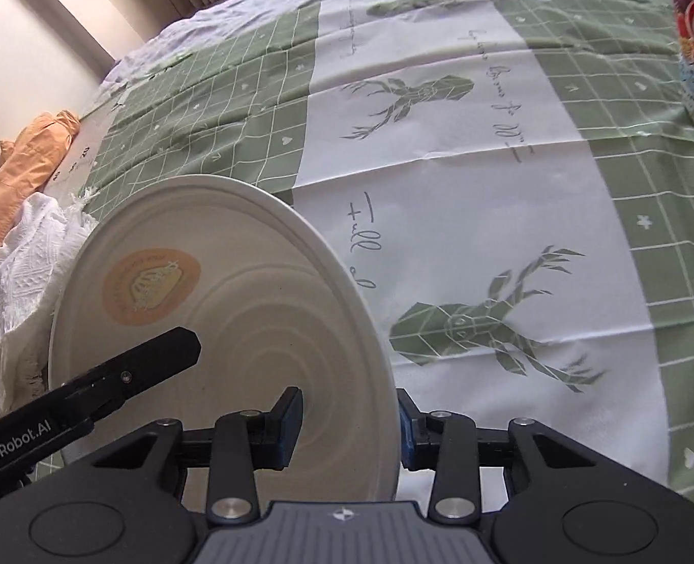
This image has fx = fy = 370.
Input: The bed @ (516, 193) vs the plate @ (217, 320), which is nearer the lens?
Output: The plate.
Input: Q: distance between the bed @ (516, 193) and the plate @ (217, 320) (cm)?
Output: 27.1 centimetres.
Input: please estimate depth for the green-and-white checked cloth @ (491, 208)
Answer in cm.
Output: 30.6 centimetres.
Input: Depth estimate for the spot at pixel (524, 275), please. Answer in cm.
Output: 27.1 centimetres.
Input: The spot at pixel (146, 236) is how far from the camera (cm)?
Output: 13.0 centimetres.
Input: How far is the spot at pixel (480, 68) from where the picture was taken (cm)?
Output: 39.2 centimetres.
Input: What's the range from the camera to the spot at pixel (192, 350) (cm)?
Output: 14.1 centimetres.
